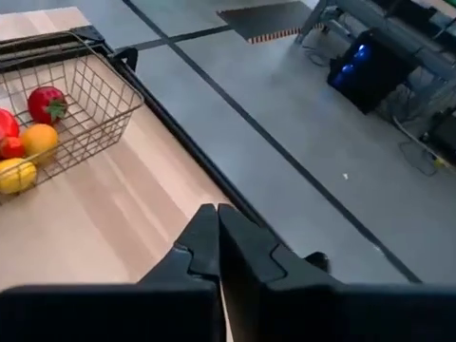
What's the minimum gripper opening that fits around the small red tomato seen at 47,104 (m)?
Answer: Close to 0.066 m.
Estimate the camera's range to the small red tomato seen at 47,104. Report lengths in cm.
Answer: The small red tomato seen at 47,104 sits about 54.6 cm away.
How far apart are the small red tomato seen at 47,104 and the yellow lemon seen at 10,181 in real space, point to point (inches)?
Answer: Looks like 6.3 in.
